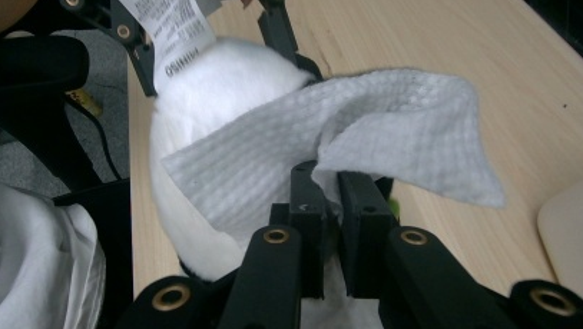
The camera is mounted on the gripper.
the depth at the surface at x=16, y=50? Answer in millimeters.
About 379 millimeters.
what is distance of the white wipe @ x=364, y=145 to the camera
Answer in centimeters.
10.1 centimeters, roughly.
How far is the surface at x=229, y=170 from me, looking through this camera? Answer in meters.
0.102 meters.
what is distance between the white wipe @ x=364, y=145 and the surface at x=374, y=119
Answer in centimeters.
I'd say 1.1 centimeters.
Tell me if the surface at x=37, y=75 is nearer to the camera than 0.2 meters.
nope
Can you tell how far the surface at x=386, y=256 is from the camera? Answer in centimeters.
Around 7.0 centimeters.
